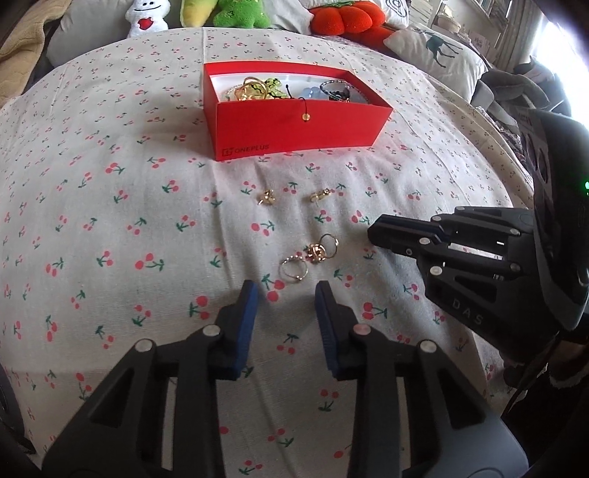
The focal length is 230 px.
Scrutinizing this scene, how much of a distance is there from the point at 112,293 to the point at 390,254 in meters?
0.188

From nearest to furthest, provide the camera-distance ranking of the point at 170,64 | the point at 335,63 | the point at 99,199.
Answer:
the point at 99,199, the point at 170,64, the point at 335,63

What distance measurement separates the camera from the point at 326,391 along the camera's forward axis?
94 millimetres

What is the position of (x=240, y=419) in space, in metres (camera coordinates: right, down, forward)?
(-0.021, 0.090, 0.079)

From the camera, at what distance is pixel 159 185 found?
0.142m

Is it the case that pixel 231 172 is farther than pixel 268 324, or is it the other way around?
pixel 231 172

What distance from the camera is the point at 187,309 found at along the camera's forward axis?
109 mm

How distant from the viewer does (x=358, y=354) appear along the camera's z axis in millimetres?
69

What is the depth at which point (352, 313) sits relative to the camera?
91 millimetres

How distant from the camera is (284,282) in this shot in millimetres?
130

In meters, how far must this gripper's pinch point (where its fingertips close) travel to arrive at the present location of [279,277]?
0.008

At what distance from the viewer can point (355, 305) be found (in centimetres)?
12.9

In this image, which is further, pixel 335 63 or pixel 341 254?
pixel 335 63

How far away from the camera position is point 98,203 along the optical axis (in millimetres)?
123

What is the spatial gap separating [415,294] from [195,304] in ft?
0.468

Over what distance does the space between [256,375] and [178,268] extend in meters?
0.073

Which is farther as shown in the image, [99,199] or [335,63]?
[335,63]

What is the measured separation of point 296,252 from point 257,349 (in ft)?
0.215

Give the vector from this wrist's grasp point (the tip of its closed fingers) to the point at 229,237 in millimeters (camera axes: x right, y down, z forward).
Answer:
(-34, -31, 8)

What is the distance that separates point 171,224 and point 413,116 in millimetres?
413

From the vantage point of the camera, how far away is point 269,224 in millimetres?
151

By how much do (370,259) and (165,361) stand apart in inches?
5.42

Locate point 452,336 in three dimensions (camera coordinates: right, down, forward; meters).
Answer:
(0.122, 0.076, 0.118)

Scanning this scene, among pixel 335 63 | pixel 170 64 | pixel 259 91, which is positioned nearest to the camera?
pixel 259 91

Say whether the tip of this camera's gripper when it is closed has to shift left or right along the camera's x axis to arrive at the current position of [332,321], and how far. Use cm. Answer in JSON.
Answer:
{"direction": "right", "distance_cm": 2.0}

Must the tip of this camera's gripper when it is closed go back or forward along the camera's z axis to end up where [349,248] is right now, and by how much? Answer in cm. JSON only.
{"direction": "forward", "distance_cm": 2.3}

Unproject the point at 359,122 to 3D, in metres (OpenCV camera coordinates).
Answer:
(0.073, -0.107, 0.197)
